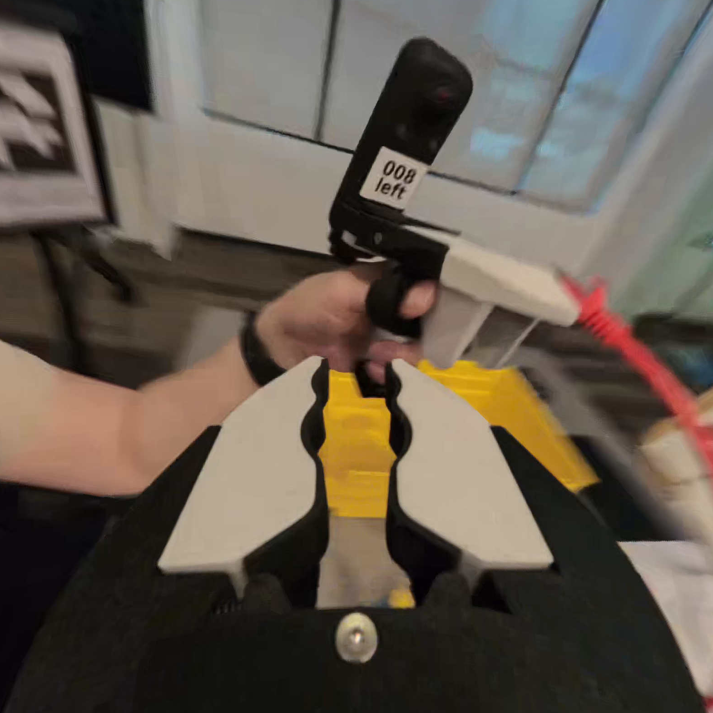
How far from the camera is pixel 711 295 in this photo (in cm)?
362.4

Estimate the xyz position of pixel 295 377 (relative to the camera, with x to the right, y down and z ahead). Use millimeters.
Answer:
(-19, 7, 115)

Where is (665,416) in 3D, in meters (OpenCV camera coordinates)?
(1.887, 0.377, 2.180)

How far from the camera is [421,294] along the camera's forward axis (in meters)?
0.175

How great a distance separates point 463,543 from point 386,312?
0.433 ft

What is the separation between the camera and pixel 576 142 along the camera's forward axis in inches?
109.56

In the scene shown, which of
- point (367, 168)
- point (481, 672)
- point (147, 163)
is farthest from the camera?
point (147, 163)

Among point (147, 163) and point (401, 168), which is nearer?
point (401, 168)

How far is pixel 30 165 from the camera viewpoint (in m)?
0.651

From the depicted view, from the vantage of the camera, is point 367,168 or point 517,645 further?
point 367,168

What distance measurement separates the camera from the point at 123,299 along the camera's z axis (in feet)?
6.329

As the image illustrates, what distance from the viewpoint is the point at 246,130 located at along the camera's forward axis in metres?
2.446

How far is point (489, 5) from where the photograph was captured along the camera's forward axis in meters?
2.309

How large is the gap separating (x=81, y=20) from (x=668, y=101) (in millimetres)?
3406

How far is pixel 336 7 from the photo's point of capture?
2.225 m

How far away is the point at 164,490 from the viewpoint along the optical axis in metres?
0.076

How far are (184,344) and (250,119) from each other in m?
1.602

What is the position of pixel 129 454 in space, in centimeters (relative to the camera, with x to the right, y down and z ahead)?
(-20.1, 8.9, 32.1)

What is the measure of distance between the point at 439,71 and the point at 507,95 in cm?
301.0

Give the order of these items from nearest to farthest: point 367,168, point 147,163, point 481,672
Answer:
point 481,672 < point 367,168 < point 147,163

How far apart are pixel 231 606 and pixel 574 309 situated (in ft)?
0.460

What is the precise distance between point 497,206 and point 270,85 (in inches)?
69.67

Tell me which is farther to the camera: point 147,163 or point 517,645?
point 147,163
